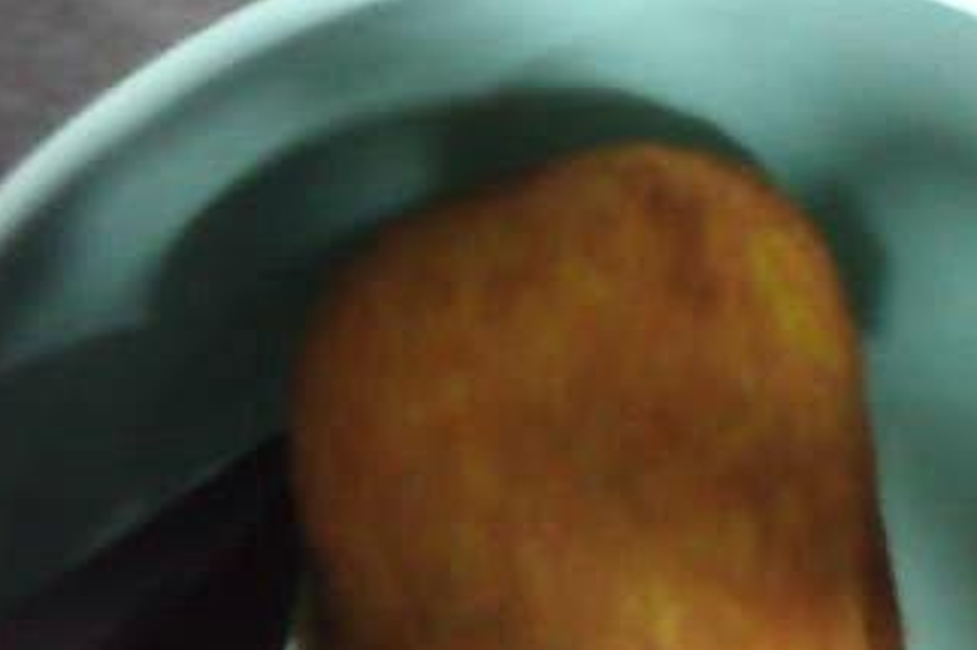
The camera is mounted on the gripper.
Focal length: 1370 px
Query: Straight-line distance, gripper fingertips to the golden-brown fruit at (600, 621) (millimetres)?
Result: 25
